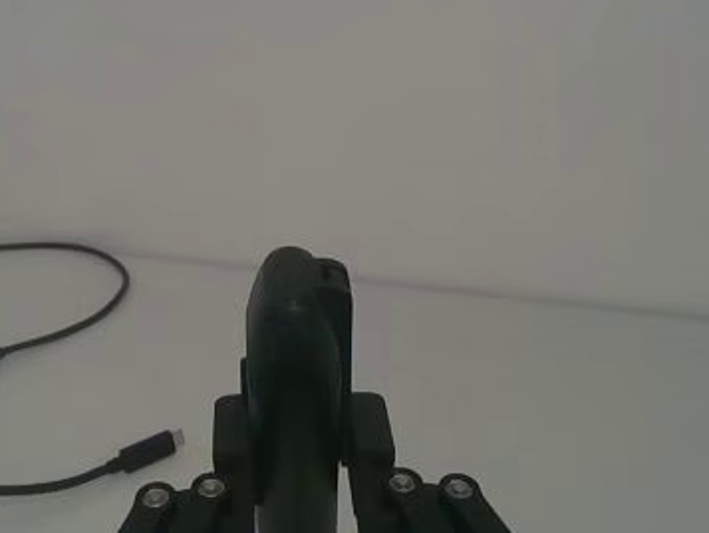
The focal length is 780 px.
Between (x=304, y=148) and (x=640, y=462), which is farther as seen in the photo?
(x=304, y=148)

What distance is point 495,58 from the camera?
537mm

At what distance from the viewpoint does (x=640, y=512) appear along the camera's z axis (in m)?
0.401

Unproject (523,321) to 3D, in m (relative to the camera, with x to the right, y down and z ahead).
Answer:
(0.118, 0.039, 0.570)

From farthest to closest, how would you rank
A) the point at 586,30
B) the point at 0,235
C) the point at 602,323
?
the point at 0,235
the point at 602,323
the point at 586,30

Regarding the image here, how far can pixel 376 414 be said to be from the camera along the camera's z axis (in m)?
0.169

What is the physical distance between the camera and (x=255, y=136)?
0.581 metres

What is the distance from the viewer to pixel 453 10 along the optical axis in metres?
0.527

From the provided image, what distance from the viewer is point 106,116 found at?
0.588 m

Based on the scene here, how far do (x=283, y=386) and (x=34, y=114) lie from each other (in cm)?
52.1

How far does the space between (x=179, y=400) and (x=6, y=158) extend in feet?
0.994

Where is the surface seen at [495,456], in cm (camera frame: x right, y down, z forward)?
(7.5, 10.2, 42.9)

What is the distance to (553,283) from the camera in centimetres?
60.2

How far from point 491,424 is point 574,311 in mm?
167

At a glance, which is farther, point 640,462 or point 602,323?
point 602,323

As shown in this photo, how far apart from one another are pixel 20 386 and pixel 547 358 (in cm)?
33.1

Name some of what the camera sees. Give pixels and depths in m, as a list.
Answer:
- black pen (298, 337): 0.154 m

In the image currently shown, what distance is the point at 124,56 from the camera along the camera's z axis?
56.6 cm
